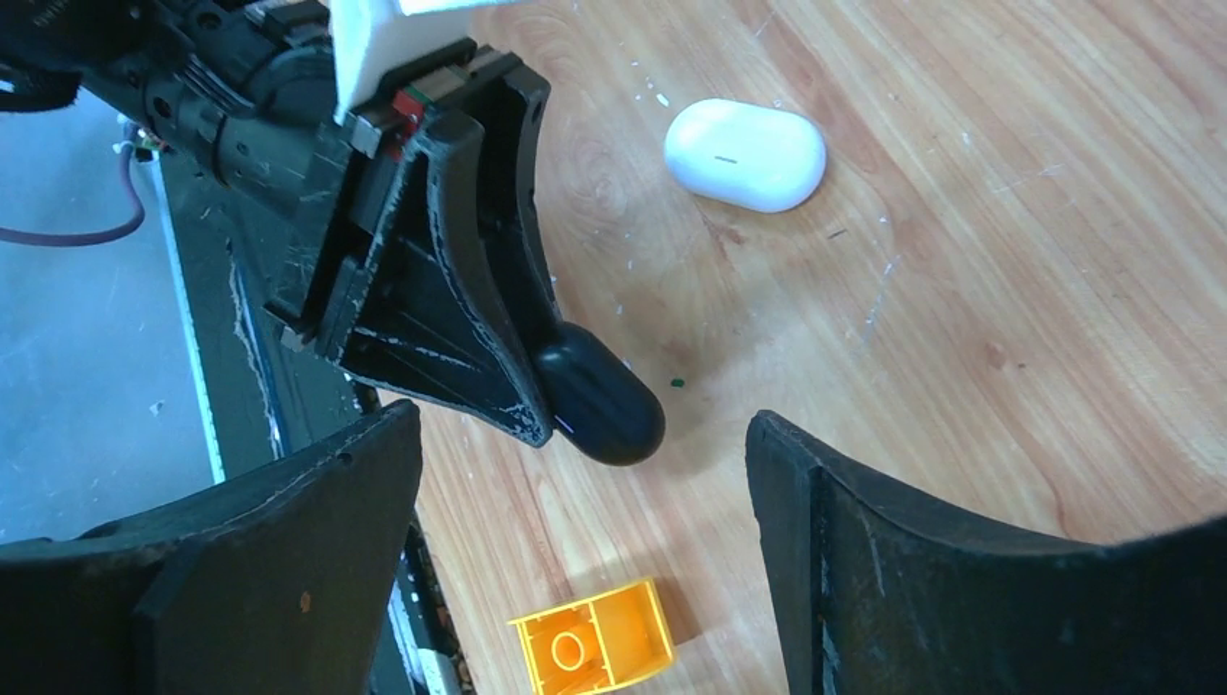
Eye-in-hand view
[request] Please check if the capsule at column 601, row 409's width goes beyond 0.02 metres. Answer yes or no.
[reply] Yes
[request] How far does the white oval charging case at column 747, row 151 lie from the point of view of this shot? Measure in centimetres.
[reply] 24.1 centimetres
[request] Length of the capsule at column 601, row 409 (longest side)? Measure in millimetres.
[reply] 56 millimetres
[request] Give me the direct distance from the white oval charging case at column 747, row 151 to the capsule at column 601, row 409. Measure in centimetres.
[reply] 11.5 centimetres
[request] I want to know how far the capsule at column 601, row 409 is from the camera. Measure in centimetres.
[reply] 22.3 centimetres
